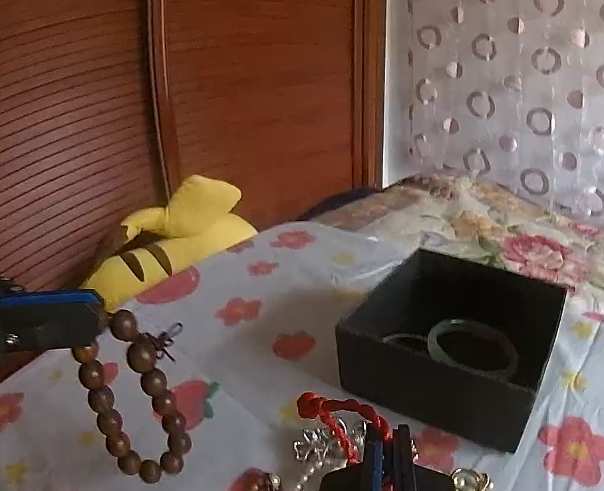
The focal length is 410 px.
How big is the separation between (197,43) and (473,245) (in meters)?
0.861

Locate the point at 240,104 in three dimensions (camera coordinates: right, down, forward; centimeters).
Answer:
(-16.8, -36.5, 100.6)

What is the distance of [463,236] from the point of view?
3.469ft

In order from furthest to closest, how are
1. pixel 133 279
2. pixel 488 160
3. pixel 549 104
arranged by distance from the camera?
pixel 488 160, pixel 549 104, pixel 133 279

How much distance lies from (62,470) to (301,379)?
195 millimetres

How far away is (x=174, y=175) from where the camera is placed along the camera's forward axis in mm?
913

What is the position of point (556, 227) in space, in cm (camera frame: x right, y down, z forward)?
(78.3, -8.9, 111.3)

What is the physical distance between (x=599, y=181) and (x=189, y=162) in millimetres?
1755

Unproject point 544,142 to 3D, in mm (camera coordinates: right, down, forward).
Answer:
(1128, -565, 1710)

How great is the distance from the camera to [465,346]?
28.5 centimetres

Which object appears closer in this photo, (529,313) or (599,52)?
(529,313)

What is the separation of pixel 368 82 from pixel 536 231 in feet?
2.395

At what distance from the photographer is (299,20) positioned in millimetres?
1049

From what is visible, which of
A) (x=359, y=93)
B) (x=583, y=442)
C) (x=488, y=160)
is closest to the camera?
(x=583, y=442)

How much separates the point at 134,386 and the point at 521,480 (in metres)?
0.288

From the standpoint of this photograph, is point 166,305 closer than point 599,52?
Yes

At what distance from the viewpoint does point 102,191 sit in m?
0.827

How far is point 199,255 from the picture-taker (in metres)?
0.746

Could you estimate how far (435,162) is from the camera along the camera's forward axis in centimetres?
218.5

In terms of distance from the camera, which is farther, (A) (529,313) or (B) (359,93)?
(B) (359,93)

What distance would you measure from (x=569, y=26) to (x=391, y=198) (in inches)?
50.77

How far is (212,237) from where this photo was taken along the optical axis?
76.9cm

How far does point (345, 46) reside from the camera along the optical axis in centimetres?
120.5
